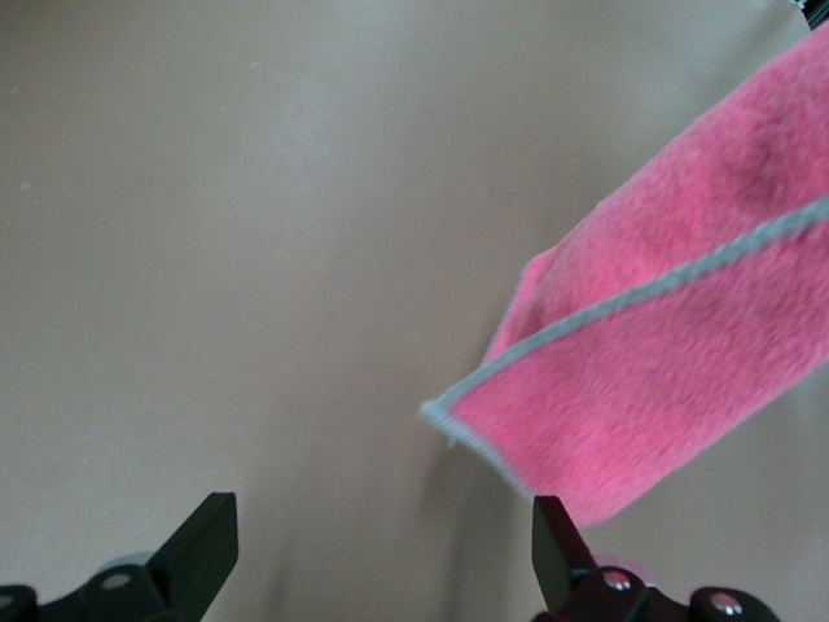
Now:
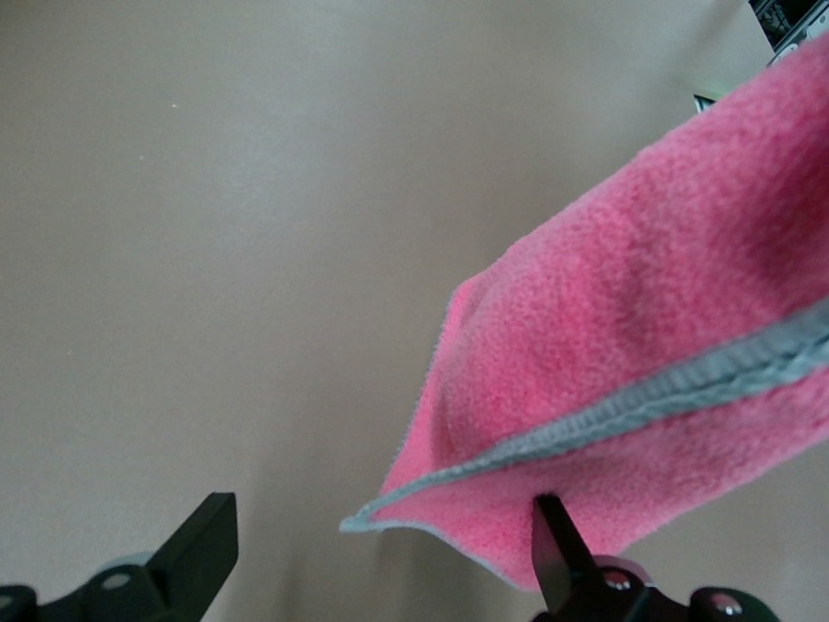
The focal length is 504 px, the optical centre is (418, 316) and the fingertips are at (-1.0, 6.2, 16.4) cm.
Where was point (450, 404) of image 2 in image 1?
[547, 304]
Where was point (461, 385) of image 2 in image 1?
[563, 283]
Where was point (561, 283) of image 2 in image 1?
[678, 174]
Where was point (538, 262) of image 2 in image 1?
[650, 169]
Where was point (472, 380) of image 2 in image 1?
[575, 274]
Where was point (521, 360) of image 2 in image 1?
[630, 247]
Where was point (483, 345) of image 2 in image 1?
[588, 246]
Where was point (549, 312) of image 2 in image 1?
[664, 201]
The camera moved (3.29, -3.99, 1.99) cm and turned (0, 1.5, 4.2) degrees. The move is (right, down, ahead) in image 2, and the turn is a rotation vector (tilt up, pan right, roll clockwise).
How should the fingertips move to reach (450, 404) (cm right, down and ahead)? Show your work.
Same point in image 1: (547, 304)
Lens distortion: small
Corrected for the turn = (547, 304) rotated by (0, -1.5, -4.2) degrees = (532, 295)
Shift in y = 295 - 404 = -109 px
Pixels from centre = 295 - 316 = -21 px
Depth = (focal length * move down - pixels from centre * move ahead) / shift = (504 * (-3.99) - (-21) * 1.99) / (-109) = (-2010.96 - (-41.79)) / (-109) = -1969.17 / (-109) = 18.1 cm
Right of the camera = (x - centre x) * depth / focal length = (450 - 418) * 18.1 / 504 = 1.1 cm
Down from the camera = (y - centre y) * depth / focal length = (404 - 316) * 18.1 / 504 = 3.2 cm
Offset = (right, down, depth) - fingertips = (1.1, 3.2, 18.1) - (-1.0, 6.2, 16.4) = (2.1, -3.0, 1.7) cm
Would closing now pinch that exact spot? no
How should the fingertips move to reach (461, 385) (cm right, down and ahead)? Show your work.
Same point in image 1: (563, 283)
Lens distortion: small
Corrected for the turn = (563, 283) rotated by (0, -1.5, -4.2) degrees = (546, 273)
Shift in y = 273 - 385 = -112 px
Pixels from centre = 273 - 316 = -43 px
Depth = (focal length * move down - pixels from centre * move ahead) / shift = (504 * (-3.99) - (-43) * 1.99) / (-112) = (-2010.96 - (-85.57)) / (-112) = -1925.39 / (-112) = 17.2 cm
Right of the camera = (x - centre x) * depth / focal length = (461 - 418) * 17.2 / 504 = 1.5 cm
Down from the camera = (y - centre y) * depth / focal length = (385 - 316) * 17.2 / 504 = 2.4 cm
Offset = (right, down, depth) - fingertips = (1.5, 2.4, 17.2) - (-1.0, 6.2, 16.4) = (2.5, -3.8, 0.8) cm
Would closing now pinch that exact spot? no
